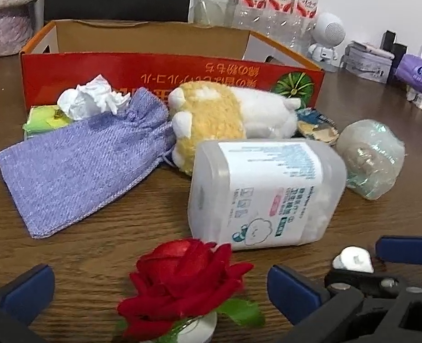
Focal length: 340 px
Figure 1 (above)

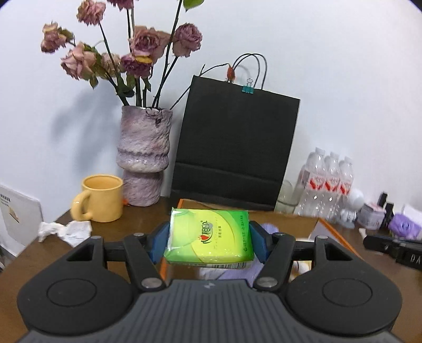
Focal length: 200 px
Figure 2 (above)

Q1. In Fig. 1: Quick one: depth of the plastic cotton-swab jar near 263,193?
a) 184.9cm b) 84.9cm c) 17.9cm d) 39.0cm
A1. c)

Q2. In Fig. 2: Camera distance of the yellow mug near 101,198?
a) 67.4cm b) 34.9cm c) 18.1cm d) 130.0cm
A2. b)

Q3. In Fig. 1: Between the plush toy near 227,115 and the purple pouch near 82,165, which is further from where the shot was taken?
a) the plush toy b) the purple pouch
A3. a)

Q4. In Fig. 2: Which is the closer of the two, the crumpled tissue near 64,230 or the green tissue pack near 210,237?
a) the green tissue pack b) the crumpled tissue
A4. a)

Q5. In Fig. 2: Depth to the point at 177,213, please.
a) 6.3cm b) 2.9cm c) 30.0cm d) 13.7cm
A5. d)

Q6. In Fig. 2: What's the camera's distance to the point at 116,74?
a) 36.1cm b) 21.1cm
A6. a)

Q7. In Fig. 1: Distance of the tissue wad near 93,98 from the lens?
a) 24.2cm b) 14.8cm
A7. a)

